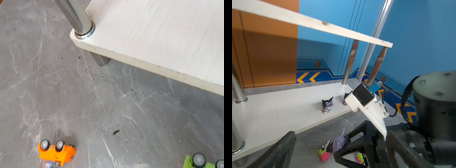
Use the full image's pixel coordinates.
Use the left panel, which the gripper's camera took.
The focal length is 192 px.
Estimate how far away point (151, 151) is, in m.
0.243
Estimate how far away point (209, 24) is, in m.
0.210
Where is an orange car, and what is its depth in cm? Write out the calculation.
Location: (56, 153)
Opposite edges: (39, 154), (75, 154)
Size in the image = 75 - 39 = 36 px
True size ≈ 4.6 cm
Distance = focal length · true size / size in the image = 192 · 4.6 / 36 = 24.5 cm
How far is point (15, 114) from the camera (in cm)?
33.2
